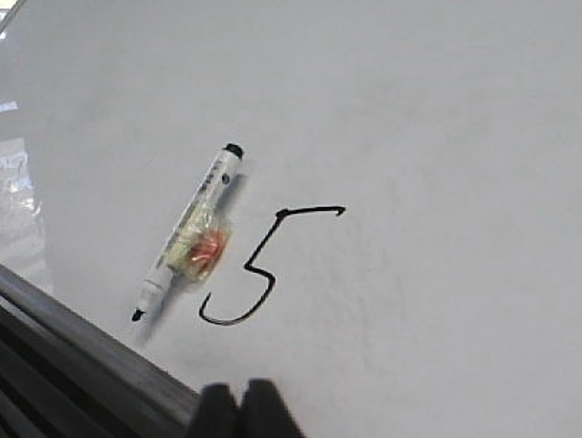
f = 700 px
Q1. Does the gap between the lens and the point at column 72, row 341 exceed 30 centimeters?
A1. yes

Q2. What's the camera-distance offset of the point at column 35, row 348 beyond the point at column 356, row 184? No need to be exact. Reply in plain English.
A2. The front-to-back separation from the point at column 356, row 184 back to the point at column 35, row 348 is 10 centimeters.

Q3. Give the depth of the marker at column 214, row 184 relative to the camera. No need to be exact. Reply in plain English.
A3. The marker at column 214, row 184 is at a depth of 46 centimeters.

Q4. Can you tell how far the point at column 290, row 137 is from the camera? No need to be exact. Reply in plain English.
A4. The distance between the lens and the point at column 290, row 137 is 48 centimeters.

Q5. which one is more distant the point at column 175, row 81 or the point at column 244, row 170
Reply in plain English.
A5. Between the point at column 175, row 81 and the point at column 244, row 170, the more distant from the lens is the point at column 175, row 81.

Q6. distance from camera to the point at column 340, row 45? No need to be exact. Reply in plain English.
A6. The estimated depth of the point at column 340, row 45 from the camera is 50 centimeters.

